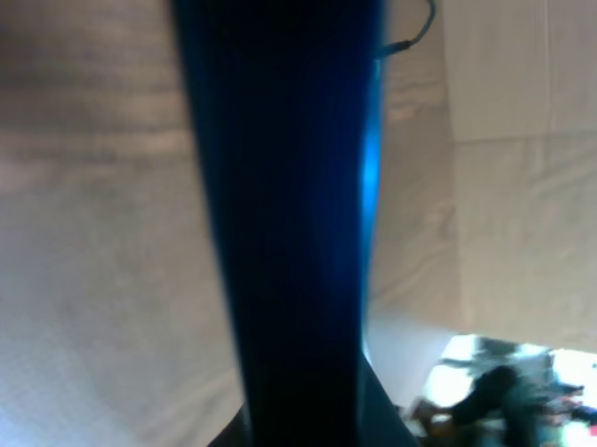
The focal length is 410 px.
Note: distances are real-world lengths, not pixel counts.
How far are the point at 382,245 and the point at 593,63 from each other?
0.431 meters

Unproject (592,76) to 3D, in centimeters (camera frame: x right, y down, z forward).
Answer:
(44.8, -22.5, 58.1)

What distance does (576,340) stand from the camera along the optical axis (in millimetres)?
716

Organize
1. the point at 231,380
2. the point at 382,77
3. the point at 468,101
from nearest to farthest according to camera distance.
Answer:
the point at 231,380
the point at 382,77
the point at 468,101

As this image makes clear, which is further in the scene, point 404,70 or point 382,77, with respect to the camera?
point 404,70

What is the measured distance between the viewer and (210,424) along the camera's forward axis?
314mm

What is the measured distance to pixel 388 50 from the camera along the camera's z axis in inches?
21.45

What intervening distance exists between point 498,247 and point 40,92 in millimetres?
760

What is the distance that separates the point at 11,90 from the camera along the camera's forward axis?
21.2 centimetres

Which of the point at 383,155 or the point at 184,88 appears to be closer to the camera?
the point at 184,88

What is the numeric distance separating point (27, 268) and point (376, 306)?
40.5 centimetres

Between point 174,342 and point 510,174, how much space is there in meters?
0.649

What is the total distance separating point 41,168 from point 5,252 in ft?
0.153

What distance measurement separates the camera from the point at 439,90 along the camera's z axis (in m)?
0.704

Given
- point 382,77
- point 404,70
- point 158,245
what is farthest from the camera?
point 404,70

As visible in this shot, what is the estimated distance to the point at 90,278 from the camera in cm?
24.3

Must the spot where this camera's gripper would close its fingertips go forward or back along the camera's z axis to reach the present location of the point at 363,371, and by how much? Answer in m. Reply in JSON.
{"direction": "back", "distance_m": 0.018}

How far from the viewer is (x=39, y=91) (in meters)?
0.221

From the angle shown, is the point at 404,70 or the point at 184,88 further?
the point at 404,70

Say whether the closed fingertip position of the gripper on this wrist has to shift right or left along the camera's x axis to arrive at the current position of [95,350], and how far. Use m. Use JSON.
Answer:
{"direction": "left", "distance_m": 0.125}

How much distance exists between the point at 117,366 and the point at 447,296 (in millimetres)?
653

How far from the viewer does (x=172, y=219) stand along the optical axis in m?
0.286

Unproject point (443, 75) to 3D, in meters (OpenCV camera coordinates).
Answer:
(0.263, -0.269, 0.715)

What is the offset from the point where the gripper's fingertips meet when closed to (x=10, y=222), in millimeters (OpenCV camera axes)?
(-150, -34, 117)

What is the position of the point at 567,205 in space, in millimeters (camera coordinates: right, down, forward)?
(460, -31, 656)

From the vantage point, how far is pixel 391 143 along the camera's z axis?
1.820 feet

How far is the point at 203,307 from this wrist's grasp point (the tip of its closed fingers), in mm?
228
